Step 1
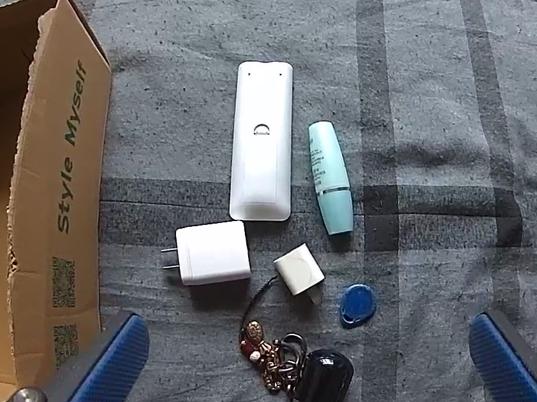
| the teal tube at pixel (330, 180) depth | 29 cm |
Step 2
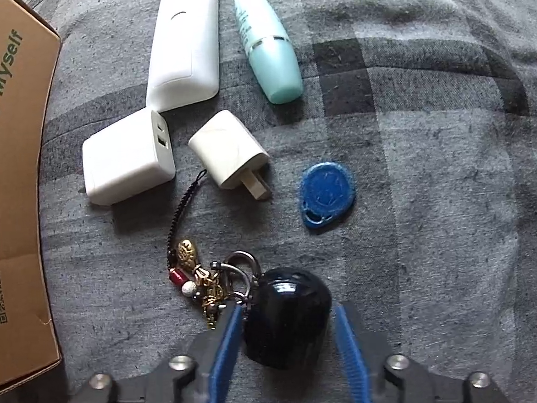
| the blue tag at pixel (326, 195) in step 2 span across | 3 cm |
